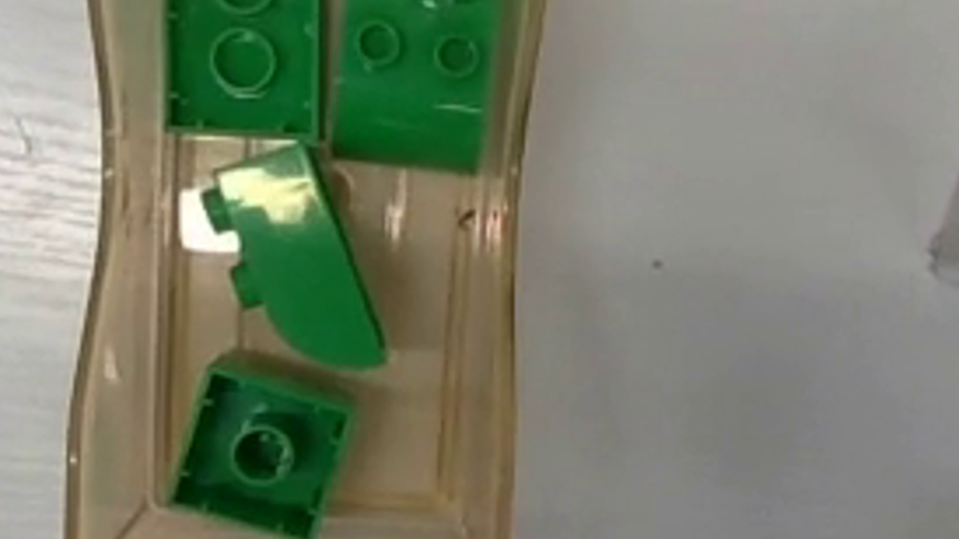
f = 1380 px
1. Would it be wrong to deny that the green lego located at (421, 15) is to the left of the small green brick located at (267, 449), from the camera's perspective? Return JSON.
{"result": "no"}
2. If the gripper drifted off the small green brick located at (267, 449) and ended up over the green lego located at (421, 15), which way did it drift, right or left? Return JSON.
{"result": "right"}
